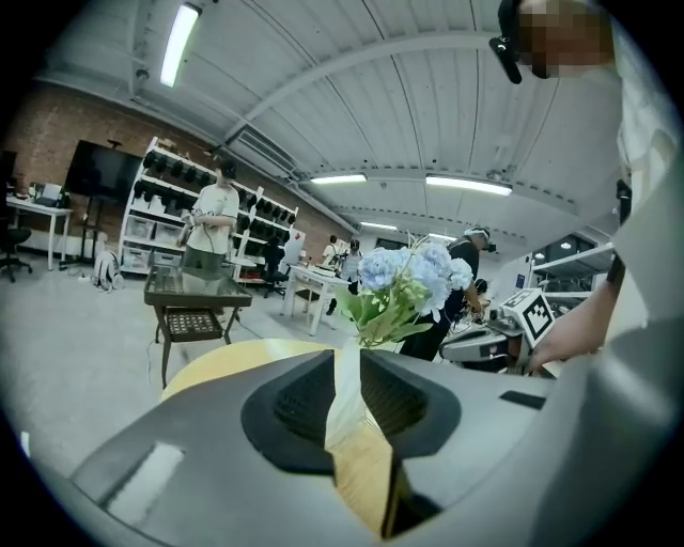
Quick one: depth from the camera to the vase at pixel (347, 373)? In this image, the depth of the vase at pixel (347, 373) is roughly 0.6 ft.
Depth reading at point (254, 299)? The picture puts point (254, 299) at a depth of 8.5 ft.
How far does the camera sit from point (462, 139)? Seen from the camera, point (462, 139) lies at a depth of 4.5 ft.
